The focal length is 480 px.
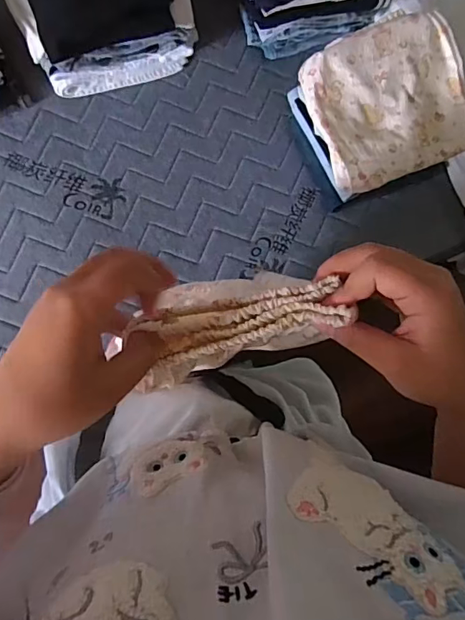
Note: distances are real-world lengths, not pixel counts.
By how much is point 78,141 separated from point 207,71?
10.48 inches

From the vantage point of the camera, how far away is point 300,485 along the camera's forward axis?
0.246 meters

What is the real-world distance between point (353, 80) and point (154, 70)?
0.357 metres

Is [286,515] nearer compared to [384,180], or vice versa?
[286,515]

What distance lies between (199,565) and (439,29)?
0.806 metres

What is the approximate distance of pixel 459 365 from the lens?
263 mm

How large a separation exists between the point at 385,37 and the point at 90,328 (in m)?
0.694

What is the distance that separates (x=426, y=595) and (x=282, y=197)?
72.0cm

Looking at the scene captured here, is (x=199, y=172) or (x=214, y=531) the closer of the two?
(x=214, y=531)

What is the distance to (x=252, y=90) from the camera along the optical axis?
869 millimetres

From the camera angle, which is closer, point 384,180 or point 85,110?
point 384,180

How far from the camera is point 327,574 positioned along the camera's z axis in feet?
0.676

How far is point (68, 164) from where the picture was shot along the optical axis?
81.5cm

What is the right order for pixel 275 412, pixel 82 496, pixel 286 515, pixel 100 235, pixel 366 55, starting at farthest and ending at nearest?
pixel 100 235 > pixel 366 55 > pixel 275 412 > pixel 82 496 > pixel 286 515

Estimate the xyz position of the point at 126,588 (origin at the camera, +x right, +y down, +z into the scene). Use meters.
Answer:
(-0.045, 0.119, 0.214)

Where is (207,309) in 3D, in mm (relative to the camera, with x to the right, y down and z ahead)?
(-15, -1, 291)

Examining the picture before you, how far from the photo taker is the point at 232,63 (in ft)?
2.850

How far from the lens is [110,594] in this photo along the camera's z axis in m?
0.212

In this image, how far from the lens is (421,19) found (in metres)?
0.708

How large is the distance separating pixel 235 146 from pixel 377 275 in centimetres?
65.6

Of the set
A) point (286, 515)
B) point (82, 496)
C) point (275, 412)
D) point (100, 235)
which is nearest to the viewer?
point (286, 515)

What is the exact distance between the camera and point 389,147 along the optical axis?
72.1 centimetres

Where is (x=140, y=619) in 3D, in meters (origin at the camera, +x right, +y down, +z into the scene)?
(-0.038, 0.126, 0.204)
